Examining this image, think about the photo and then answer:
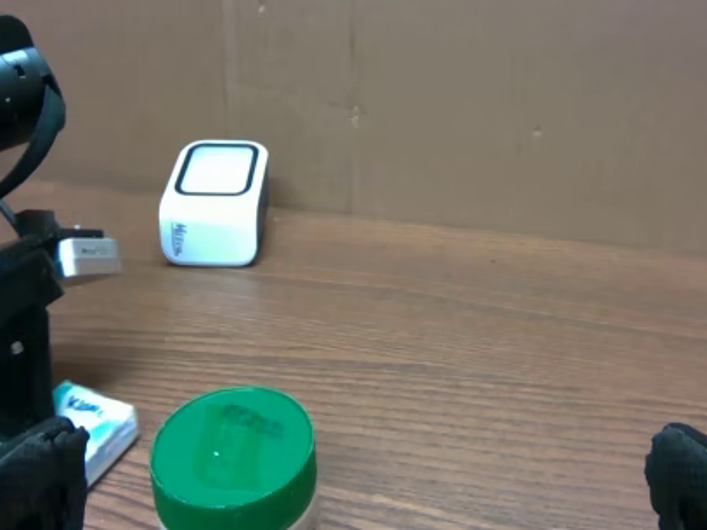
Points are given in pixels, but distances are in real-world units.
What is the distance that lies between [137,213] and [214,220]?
0.590ft

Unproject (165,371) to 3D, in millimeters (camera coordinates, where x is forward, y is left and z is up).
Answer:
(404, 131, -74)

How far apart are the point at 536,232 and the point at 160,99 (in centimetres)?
45.7

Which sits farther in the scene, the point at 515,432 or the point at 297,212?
the point at 297,212

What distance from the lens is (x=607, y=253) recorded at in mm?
572

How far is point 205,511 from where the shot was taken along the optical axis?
7.86 inches

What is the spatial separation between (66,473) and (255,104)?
0.579 m

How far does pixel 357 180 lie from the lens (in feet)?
2.092

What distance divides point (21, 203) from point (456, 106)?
1.694 feet

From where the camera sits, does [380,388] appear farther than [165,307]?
No

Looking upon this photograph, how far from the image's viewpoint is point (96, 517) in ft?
0.984

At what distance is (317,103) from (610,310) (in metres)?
0.364

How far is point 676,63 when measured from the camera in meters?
0.503

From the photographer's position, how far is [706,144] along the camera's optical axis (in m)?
0.528

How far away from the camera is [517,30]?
526 mm

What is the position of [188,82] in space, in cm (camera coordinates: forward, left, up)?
(63.7, 18.7, 20.8)

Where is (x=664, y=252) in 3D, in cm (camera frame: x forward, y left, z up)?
(57.8, -33.0, 1.4)

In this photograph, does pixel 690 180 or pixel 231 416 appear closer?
pixel 231 416

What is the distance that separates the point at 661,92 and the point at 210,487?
0.526 metres

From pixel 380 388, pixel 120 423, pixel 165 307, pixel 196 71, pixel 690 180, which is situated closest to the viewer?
pixel 120 423

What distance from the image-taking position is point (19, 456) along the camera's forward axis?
0.082 m

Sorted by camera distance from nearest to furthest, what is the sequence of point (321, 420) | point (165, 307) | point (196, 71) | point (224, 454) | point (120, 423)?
1. point (224, 454)
2. point (120, 423)
3. point (321, 420)
4. point (165, 307)
5. point (196, 71)

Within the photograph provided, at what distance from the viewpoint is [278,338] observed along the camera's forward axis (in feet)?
1.439
